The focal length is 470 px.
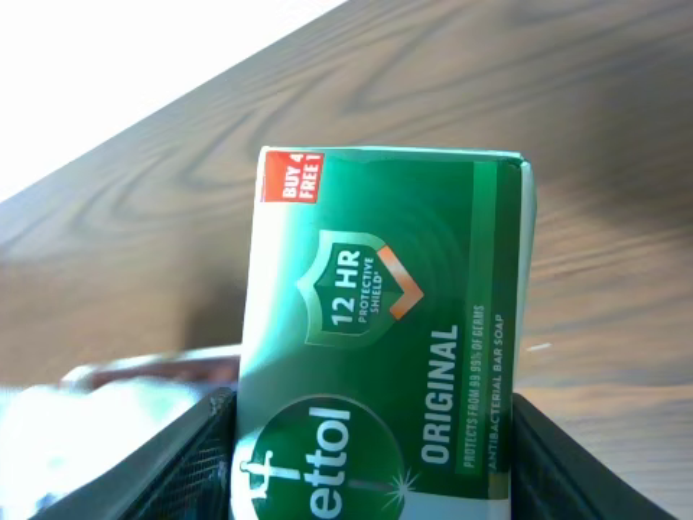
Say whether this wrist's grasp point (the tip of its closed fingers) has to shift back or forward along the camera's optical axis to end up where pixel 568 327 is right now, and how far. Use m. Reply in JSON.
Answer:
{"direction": "forward", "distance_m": 0.155}

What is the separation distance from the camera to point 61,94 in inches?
19.11

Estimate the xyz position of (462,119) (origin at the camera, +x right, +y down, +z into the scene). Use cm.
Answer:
(7.8, -9.5, 31.2)

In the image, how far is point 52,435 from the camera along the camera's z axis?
247mm

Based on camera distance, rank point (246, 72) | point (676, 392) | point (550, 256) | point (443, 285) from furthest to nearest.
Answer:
1. point (246, 72)
2. point (550, 256)
3. point (676, 392)
4. point (443, 285)

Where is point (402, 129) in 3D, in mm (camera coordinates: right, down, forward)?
(41, -95, 338)

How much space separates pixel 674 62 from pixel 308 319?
27.5cm

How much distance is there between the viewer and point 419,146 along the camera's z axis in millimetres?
328

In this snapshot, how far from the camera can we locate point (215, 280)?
1.357 feet

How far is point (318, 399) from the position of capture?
8.1 centimetres

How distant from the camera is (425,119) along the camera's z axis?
329mm

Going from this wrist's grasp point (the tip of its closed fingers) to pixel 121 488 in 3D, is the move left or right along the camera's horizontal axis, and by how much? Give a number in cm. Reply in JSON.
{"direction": "left", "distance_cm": 3.3}

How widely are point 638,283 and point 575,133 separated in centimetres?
9.5

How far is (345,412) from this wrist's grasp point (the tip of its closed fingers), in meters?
0.018

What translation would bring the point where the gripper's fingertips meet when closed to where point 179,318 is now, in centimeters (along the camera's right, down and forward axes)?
(-15.4, 1.8, 33.4)

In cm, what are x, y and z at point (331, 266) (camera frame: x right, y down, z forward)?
(-0.3, 0.1, 8.5)

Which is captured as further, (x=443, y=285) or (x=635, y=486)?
(x=635, y=486)

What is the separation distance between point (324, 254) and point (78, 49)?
457 mm

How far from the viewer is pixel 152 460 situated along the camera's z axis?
0.069 meters

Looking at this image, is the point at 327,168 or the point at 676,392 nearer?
the point at 327,168

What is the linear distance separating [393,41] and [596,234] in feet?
0.705

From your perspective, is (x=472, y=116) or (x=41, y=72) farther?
(x=41, y=72)

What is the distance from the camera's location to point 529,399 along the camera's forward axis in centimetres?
25.3

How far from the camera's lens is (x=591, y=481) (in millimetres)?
60

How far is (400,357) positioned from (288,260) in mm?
27

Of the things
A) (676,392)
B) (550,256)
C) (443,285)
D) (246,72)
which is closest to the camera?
(443,285)
